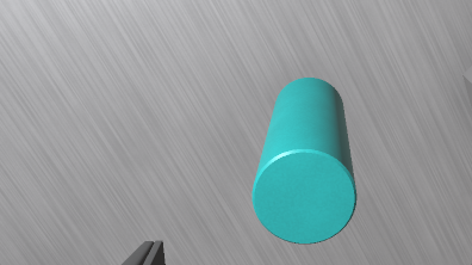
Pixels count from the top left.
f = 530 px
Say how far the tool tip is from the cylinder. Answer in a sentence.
Measured at the fingertips, my distance to the cylinder is 3.5 centimetres.
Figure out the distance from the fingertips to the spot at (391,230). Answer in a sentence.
The distance separating the spot at (391,230) from the fingertips is 14.3 centimetres.
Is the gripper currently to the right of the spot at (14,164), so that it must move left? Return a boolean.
True
